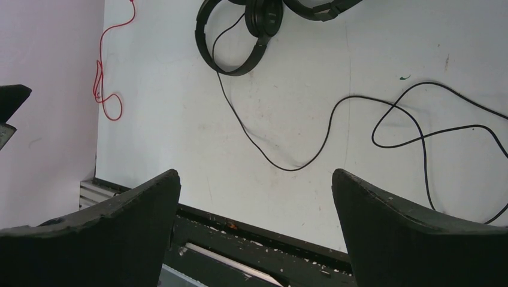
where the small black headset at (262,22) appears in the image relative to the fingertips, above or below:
above
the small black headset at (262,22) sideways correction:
1.0 cm to the right
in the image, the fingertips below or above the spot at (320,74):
below
